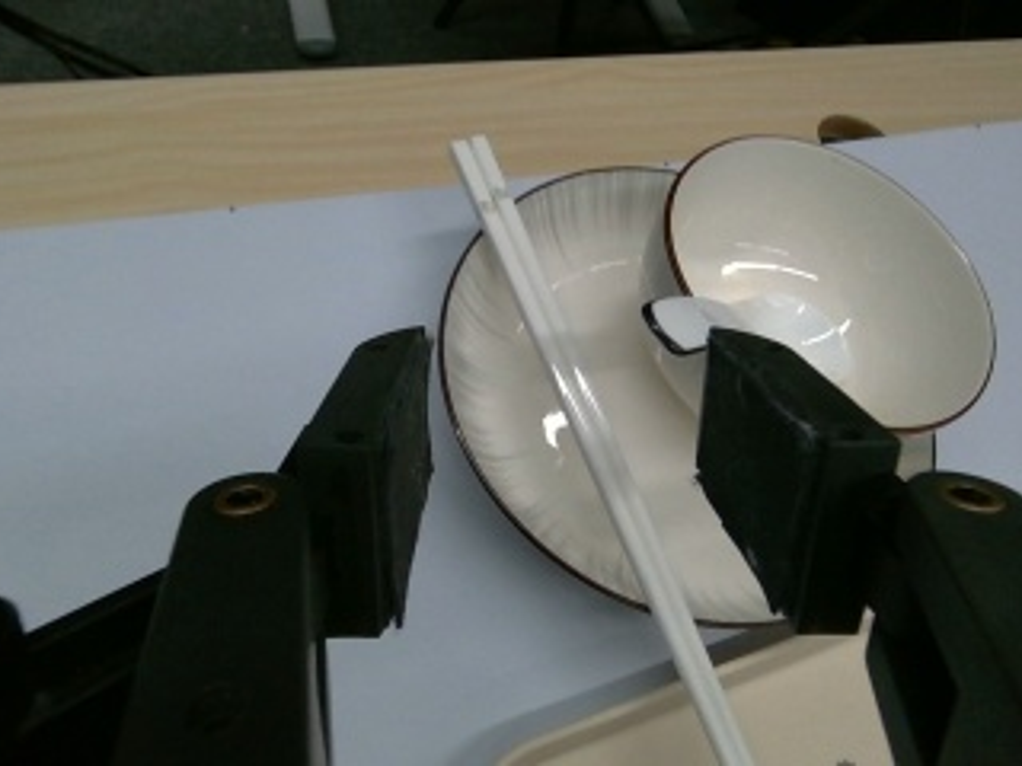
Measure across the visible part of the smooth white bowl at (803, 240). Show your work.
Physical size: about 11.4 cm
Edges: (675, 188), (991, 357)
Size in pixels = sqrt((991 - 675)^2 + (357 - 188)^2) = 358 px
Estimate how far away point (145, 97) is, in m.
0.32
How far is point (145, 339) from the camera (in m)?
0.24
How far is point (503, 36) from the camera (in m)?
1.36
